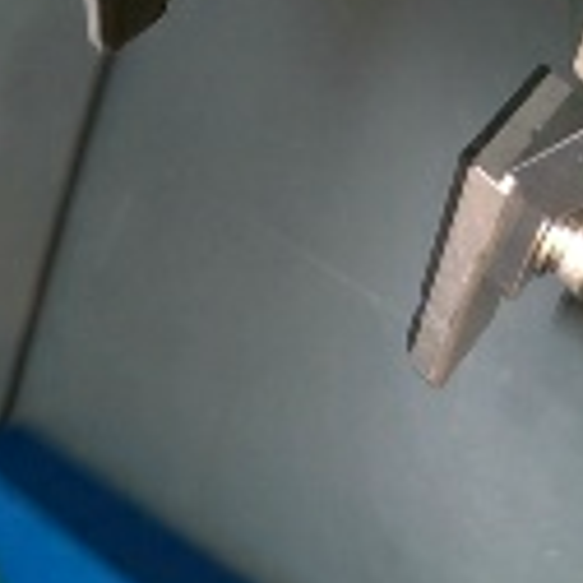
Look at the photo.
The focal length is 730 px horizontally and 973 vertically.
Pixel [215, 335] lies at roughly 297 millimetres from the camera.
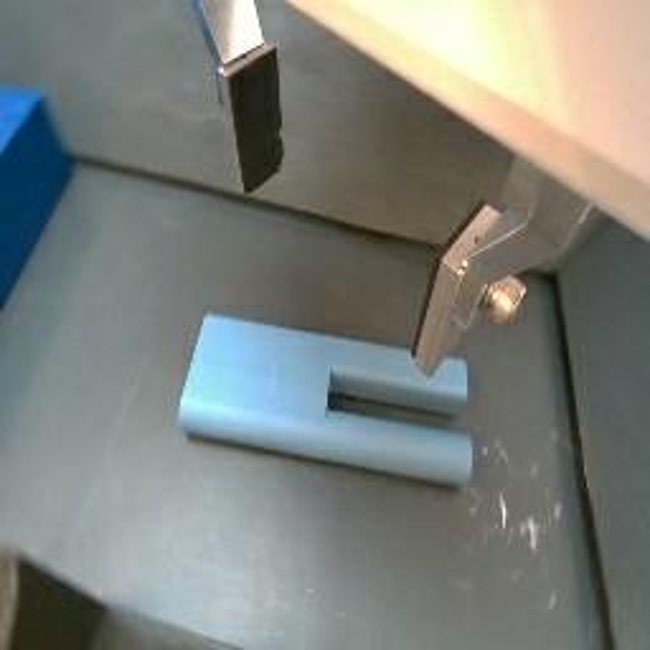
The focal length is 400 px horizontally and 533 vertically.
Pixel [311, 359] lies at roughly 219 millimetres from the camera.
